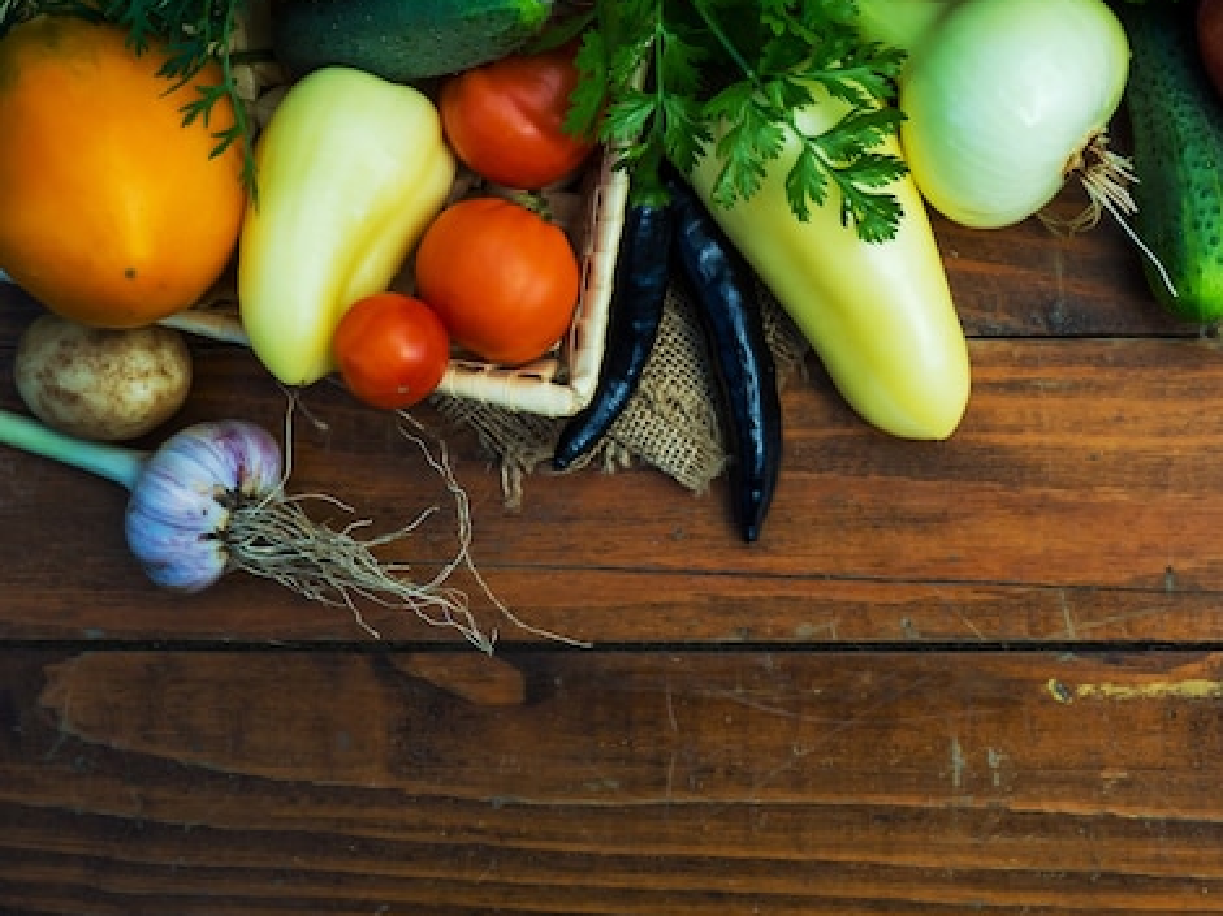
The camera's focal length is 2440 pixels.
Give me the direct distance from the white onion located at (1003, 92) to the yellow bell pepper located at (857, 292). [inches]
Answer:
2.5 inches
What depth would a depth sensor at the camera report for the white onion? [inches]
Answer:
24.4 inches
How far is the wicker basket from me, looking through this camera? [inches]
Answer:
25.5 inches
